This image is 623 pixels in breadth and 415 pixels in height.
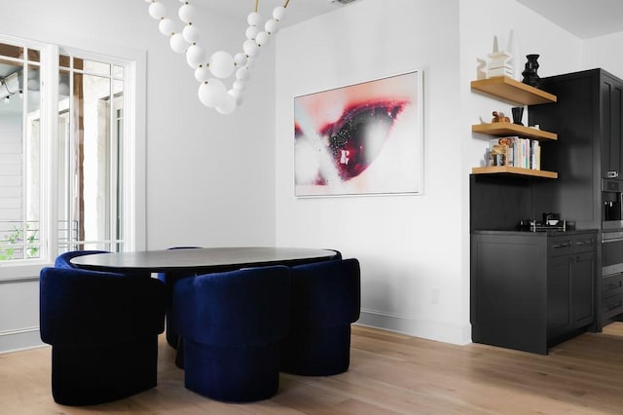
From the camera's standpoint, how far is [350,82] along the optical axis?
192 inches

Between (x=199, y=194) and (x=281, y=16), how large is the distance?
1874 millimetres

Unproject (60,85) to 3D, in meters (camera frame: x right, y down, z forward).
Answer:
(-1.84, -0.90, 4.16)

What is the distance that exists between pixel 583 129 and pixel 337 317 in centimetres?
275

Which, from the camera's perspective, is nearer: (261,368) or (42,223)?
(261,368)

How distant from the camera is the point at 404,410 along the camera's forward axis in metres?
2.67

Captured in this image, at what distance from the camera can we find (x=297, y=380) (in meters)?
3.17

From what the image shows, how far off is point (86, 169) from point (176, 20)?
57.2 inches

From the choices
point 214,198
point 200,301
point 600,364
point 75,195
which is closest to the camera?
point 200,301

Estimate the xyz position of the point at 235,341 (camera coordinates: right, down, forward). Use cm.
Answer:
(-37, 64, 271)

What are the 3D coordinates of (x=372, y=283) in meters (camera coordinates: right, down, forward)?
(0.50, 0.63, 4.69)

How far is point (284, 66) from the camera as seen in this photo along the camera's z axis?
5.45m

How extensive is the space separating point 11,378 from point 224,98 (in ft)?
6.62

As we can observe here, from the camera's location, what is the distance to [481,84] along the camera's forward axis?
13.5 feet

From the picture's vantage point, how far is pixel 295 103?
17.4 ft

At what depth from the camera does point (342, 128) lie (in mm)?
4895

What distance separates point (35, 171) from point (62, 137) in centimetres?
33

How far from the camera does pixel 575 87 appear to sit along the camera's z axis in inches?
181

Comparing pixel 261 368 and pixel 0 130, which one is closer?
pixel 261 368

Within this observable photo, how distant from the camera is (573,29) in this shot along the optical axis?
5398 millimetres

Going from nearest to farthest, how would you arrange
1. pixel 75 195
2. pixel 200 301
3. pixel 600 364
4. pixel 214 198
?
pixel 200 301, pixel 600 364, pixel 75 195, pixel 214 198

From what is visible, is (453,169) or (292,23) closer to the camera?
(453,169)

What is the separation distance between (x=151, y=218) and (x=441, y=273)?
7.58 ft
